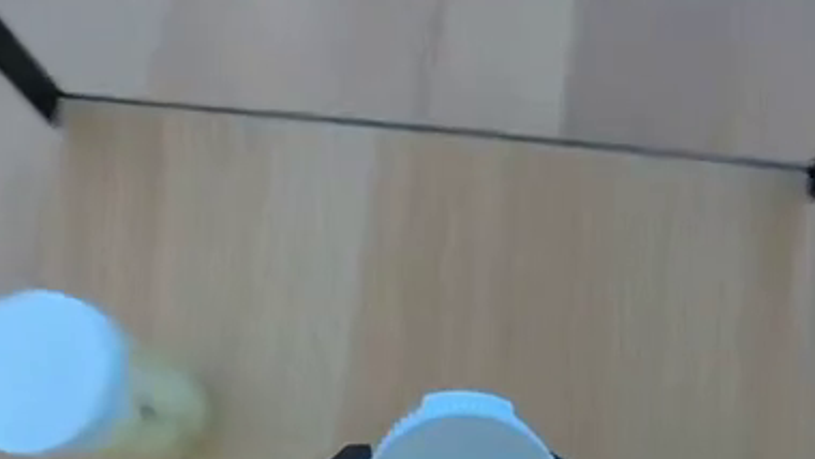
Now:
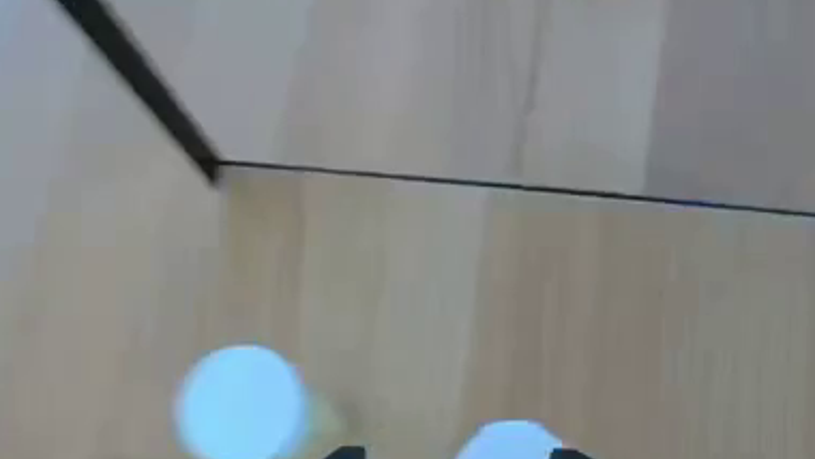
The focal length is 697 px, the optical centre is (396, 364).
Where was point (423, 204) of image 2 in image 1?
[306, 144]
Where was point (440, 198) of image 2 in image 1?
[326, 137]
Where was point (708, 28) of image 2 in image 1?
out of view
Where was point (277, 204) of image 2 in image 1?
[131, 142]
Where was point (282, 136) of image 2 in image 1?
[150, 73]
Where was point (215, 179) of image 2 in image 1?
[52, 115]
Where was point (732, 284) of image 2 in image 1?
[657, 238]
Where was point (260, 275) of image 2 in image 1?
[109, 226]
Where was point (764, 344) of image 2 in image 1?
[693, 305]
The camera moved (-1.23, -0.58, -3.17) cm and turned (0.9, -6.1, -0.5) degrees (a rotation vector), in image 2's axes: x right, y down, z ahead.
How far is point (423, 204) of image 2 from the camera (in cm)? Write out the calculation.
Match in image 1: (306, 144)
Lens distortion: small
With the camera's turn undone = (306, 144) rotated by (-0.9, 6.1, 0.5) degrees = (383, 157)
Disparity in y = 157 − 204 = -47 px
Pixels from centre = 157 − 364 = -207 px
Depth = (focal length × move down − pixels from centre × move ahead) ÷ disparity = (697 × (-0.58) − (-207) × (-3.17)) ÷ (-47) = (-404.26 − 656.19) ÷ (-47) = -1060.45 ÷ (-47) = 22.6 cm
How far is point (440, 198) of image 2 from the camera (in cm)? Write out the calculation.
Match in image 1: (326, 137)
Lens distortion: small
With the camera's turn undone = (326, 137) rotated by (-0.9, 6.1, 0.5) degrees = (403, 150)
Disparity in y = 150 − 198 = -48 px
Pixels from centre = 150 − 364 = -214 px
Depth = (focal length × move down − pixels from centre × move ahead) ÷ disparity = (697 × (-0.58) − (-214) × (-3.17)) ÷ (-48) = (-404.26 − 678.38) ÷ (-48) = -1082.64 ÷ (-48) = 22.6 cm
